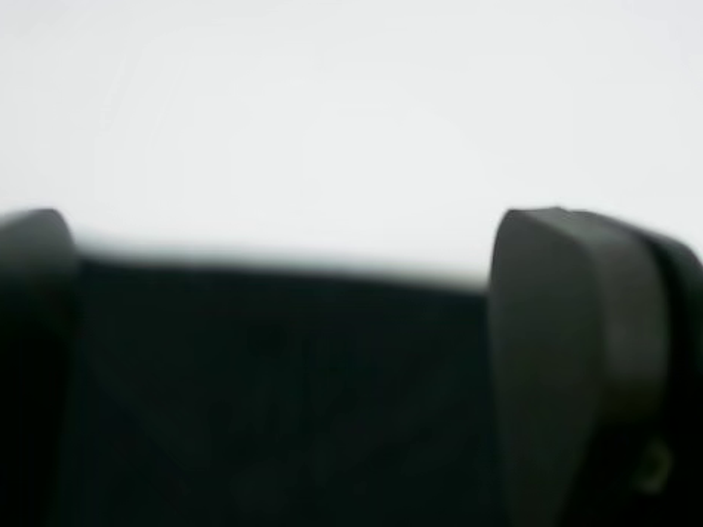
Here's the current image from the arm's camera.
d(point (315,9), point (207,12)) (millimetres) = 33
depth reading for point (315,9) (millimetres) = 248
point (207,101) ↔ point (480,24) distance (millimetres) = 89
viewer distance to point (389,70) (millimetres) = 241
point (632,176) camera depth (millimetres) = 237
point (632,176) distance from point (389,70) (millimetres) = 76
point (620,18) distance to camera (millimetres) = 263
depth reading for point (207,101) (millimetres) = 227
